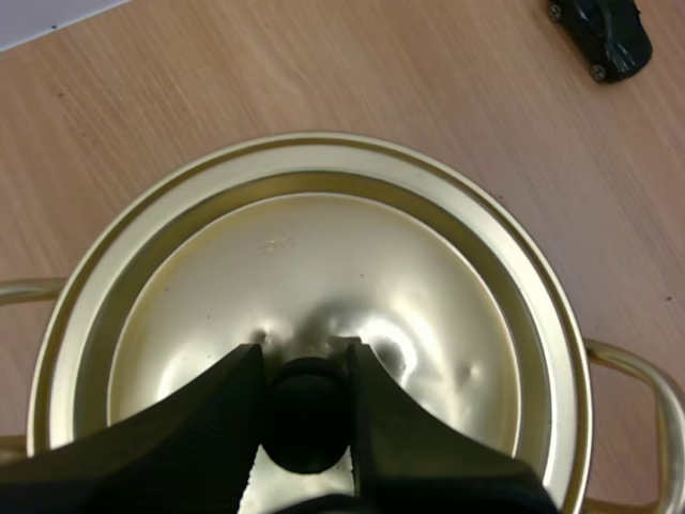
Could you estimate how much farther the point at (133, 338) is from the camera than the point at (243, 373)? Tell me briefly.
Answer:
by 34mm
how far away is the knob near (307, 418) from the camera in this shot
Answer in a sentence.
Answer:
The knob near (307, 418) sits about 111mm away.
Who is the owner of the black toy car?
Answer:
The photo cannot show who owns the toy car, so I cannot tell.
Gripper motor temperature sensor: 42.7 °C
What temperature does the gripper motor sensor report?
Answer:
42.7 °C
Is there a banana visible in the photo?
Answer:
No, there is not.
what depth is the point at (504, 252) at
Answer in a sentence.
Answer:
That's 136mm.
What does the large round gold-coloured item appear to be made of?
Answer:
It appears to be made of metal.
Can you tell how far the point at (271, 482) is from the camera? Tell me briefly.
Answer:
128mm, roughly.
